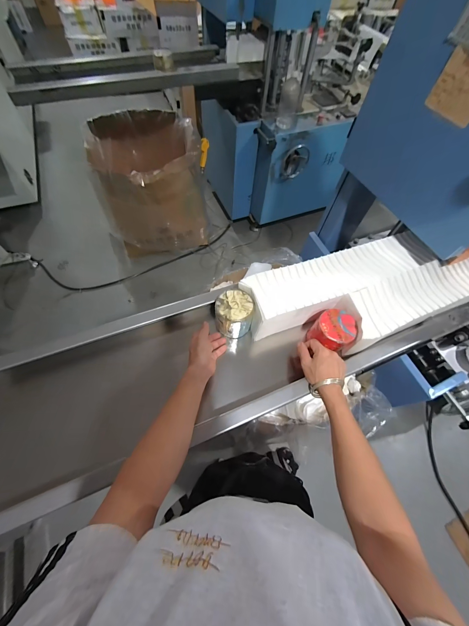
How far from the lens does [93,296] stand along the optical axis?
5.441ft

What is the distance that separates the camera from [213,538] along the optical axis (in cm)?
23.0

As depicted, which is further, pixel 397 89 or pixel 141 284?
pixel 141 284

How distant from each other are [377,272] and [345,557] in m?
0.536

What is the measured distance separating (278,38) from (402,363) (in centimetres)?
154.1

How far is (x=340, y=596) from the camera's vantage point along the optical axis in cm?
20.3

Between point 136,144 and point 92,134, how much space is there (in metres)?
0.252

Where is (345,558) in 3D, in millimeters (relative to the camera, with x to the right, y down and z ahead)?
(110, 242, 238)

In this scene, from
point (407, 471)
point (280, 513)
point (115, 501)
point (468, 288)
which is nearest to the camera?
point (280, 513)

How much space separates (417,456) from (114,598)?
1569 mm

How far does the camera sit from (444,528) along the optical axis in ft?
3.593

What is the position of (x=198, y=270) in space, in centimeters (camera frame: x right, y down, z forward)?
(-25.7, -30.2, 171.4)

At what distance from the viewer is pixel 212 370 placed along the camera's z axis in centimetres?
49.3

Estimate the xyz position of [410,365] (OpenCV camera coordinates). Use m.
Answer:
(0.511, 0.151, 0.700)

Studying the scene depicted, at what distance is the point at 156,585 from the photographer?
18.8cm

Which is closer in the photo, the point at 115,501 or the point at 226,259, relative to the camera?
the point at 115,501

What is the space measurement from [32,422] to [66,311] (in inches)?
54.27

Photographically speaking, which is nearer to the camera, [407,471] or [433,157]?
[433,157]

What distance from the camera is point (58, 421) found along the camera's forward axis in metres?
0.500

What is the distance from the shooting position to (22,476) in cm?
44.0

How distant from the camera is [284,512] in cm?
28.9

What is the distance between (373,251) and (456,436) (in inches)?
52.53

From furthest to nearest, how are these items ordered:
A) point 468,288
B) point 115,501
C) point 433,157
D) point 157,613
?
point 468,288 > point 433,157 > point 115,501 > point 157,613
